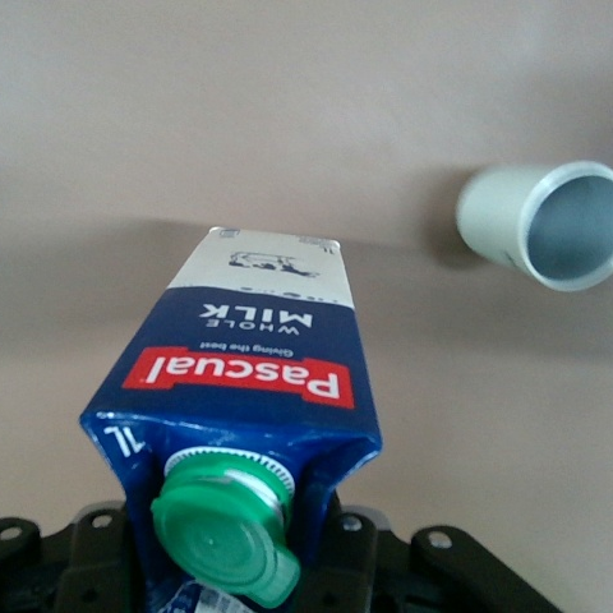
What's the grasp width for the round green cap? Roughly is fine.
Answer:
3 cm.
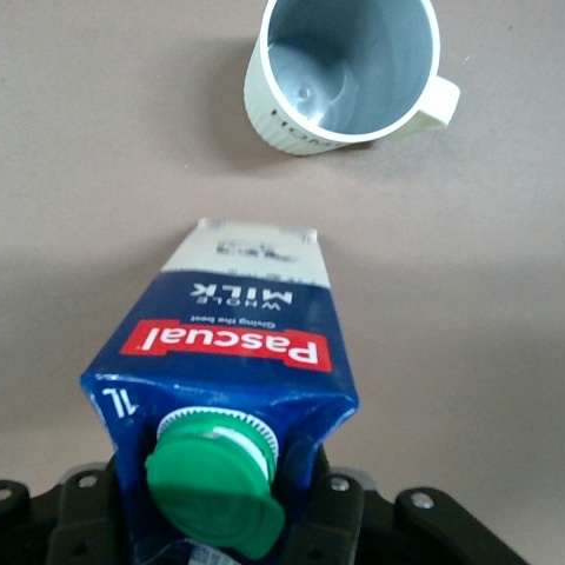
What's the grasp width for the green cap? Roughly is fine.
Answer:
3 cm.
